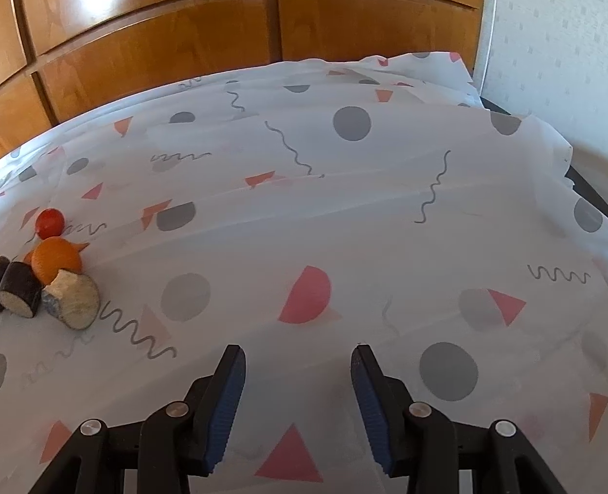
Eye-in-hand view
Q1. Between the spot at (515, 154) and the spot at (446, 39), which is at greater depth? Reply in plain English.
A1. My answer is the spot at (446, 39).

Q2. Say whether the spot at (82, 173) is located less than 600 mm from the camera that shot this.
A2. Yes.

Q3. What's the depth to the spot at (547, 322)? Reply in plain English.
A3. It's roughly 132 mm from the lens.

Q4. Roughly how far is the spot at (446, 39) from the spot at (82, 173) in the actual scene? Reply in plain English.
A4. Roughly 596 mm.

